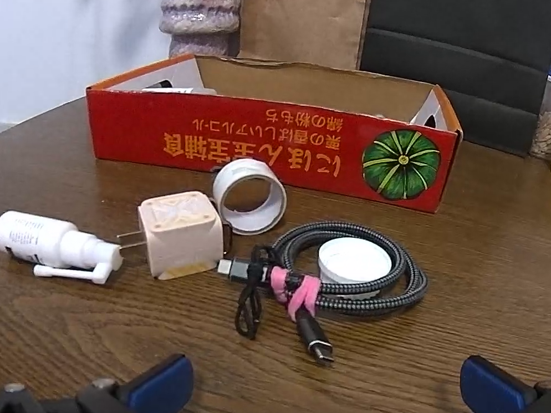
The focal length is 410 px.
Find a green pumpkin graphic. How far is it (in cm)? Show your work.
Location: (402, 162)
Endpoints: (375, 138), (426, 189)
Size in pixels = sqrt((426 - 375)**2 + (189 - 138)**2) = 72 px
True size ~ 5.5 cm
Distance from the camera = focal length * true size / size in pixels = 410 * 5.5 / 72 = 31.3 cm
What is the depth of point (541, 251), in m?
0.298
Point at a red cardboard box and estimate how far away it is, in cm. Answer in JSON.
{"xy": [359, 134], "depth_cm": 29.1}
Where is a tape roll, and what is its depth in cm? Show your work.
Location: (254, 222)
Endpoints: (225, 166), (272, 227)
Size in pixels = sqrt((272 - 225)**2 + (227 - 166)**2) = 77 px
True size ~ 5.0 cm
Distance from the camera = focal length * true size / size in pixels = 410 * 5.0 / 77 = 26.6 cm
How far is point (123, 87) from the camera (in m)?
0.347
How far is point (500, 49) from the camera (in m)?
0.445
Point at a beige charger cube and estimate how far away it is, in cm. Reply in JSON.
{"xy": [180, 227], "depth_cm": 20.2}
